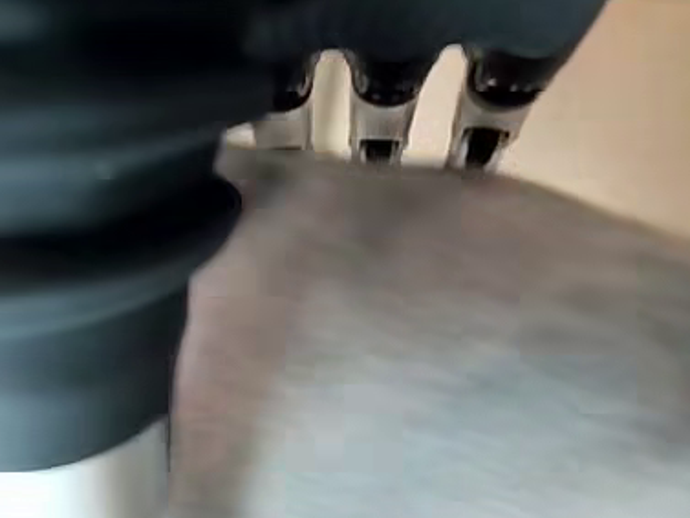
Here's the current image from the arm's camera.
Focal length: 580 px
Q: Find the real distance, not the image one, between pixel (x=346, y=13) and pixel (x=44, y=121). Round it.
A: 2 inches
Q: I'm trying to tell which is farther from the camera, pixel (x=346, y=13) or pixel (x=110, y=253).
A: pixel (x=346, y=13)
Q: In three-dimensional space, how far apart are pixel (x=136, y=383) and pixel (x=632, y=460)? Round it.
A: 4 inches
